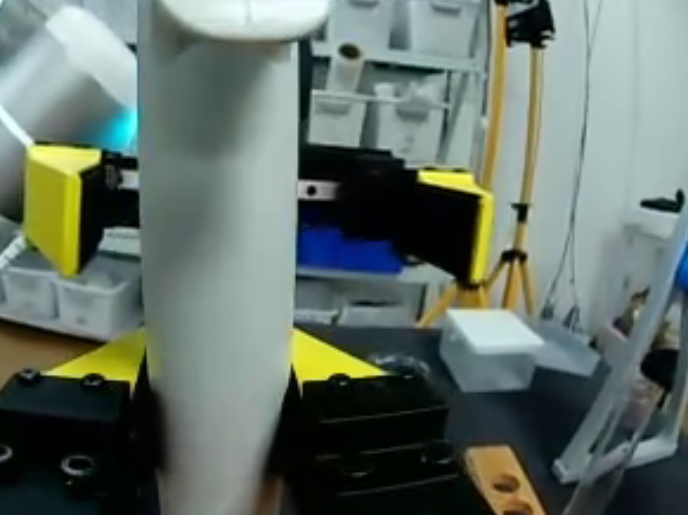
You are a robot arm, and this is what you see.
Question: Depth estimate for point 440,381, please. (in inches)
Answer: 24.8 in

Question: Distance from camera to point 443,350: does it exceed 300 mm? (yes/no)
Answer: Yes

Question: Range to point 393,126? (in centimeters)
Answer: 183.0 cm

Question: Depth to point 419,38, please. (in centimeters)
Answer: 178.3 cm

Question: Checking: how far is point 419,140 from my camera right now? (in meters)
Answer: 1.862 m

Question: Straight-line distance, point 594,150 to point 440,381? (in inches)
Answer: 94.7 in

